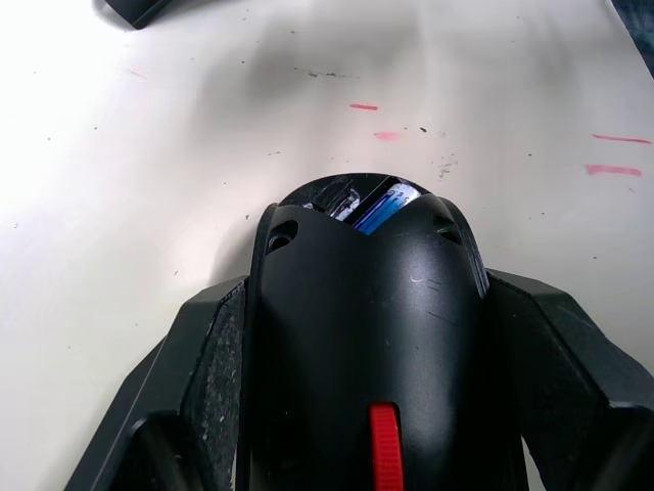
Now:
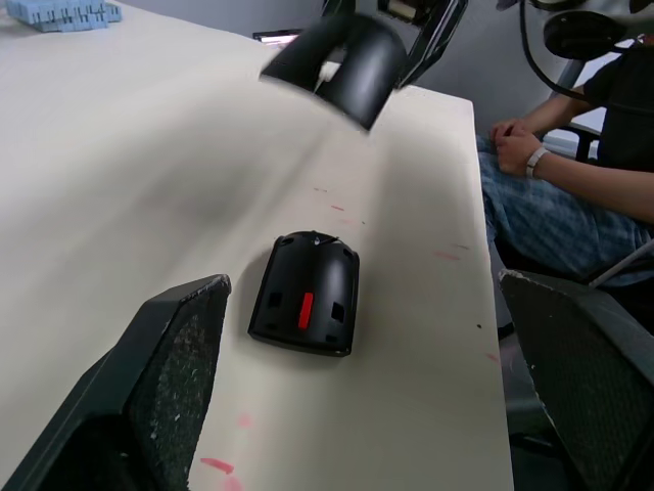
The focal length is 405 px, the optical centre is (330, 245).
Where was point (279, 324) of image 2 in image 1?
out of view
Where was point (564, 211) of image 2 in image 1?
out of view
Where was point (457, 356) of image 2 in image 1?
out of view
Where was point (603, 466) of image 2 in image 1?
on the gripper
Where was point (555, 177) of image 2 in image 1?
out of view
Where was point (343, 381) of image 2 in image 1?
out of view
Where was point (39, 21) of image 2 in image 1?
out of view
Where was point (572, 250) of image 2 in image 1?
out of view
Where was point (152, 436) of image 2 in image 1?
on the gripper
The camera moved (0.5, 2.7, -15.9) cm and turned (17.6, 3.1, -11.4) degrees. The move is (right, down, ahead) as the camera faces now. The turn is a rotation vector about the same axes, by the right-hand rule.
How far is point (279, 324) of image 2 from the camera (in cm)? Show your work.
Match in image 1: out of view, so can't triangulate
Depth by eye ~ 21.2 cm
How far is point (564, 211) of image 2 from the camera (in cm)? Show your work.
Match in image 1: out of view, so can't triangulate
Depth by eye ~ 91.4 cm
